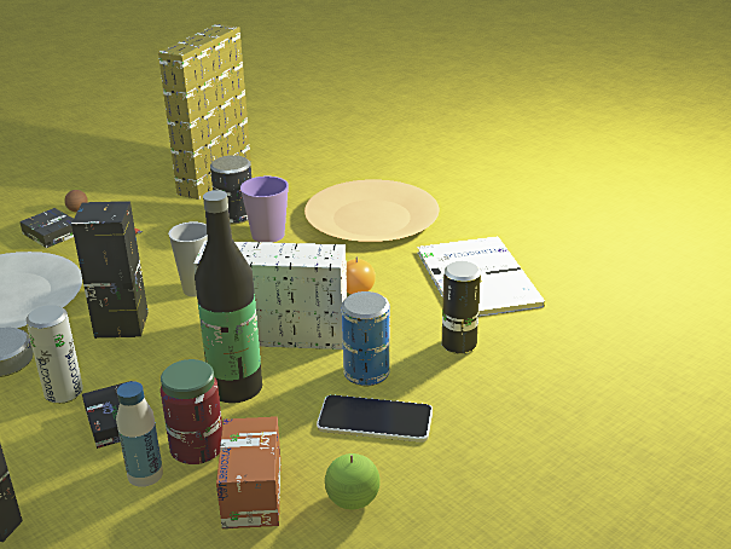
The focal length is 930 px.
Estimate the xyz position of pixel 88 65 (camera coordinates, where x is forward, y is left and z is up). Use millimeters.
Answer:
(2528, 750, 565)

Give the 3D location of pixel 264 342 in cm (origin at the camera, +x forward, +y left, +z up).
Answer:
(140.1, 15.2, -10.2)

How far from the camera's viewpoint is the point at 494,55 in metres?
2.56

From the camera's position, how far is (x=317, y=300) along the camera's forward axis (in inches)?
53.29

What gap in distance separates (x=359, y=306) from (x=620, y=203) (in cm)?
73.9

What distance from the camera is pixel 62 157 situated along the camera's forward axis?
201.0 cm

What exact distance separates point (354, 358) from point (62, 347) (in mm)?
395

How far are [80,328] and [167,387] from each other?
38.7cm

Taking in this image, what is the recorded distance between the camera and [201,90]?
5.758 ft

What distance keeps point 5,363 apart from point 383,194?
785 mm

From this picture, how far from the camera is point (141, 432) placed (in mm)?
1114

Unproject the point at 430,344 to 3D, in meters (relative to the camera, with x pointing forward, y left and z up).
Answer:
(1.406, -0.098, -0.105)

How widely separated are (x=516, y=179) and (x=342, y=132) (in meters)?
0.44

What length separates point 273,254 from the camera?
1356 millimetres

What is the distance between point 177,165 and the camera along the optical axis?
1.81 metres

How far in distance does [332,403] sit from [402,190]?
0.65m

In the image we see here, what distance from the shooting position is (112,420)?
4.014ft

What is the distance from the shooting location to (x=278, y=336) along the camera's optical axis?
4.570 ft
